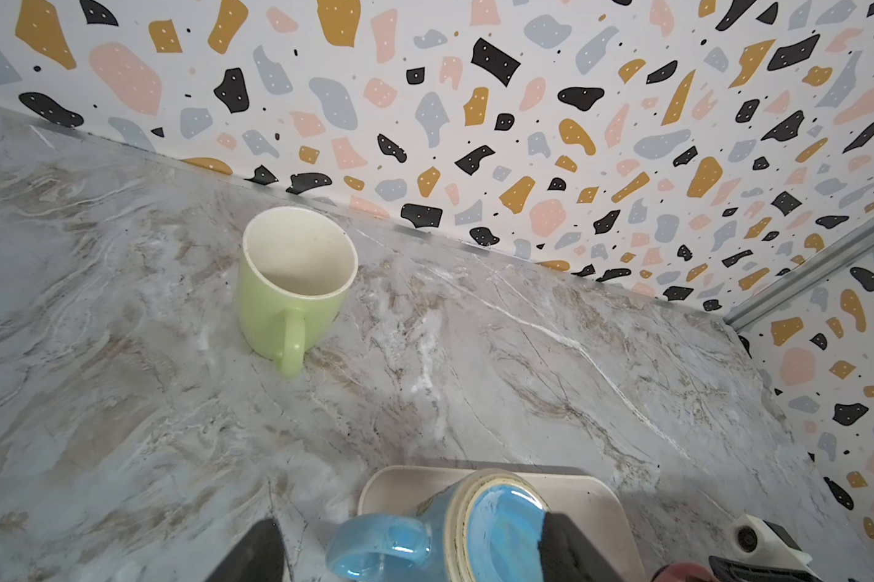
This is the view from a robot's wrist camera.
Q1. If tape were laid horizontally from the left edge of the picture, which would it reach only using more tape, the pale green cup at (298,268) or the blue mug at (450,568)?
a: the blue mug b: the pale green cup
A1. a

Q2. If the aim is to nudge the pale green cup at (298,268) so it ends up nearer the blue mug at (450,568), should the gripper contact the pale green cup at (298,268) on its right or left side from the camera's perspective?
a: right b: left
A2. b

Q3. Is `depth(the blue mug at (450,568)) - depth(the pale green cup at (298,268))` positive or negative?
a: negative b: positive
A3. a

